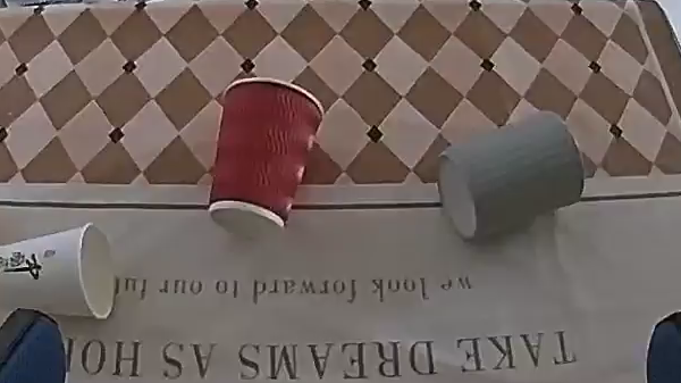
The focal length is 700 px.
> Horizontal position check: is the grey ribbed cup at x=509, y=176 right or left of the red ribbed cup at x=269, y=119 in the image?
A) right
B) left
A
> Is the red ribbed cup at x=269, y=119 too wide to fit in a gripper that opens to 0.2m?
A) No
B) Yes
A
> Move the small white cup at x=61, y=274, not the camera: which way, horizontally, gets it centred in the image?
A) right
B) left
A
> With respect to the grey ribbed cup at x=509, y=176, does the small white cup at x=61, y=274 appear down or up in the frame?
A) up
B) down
B
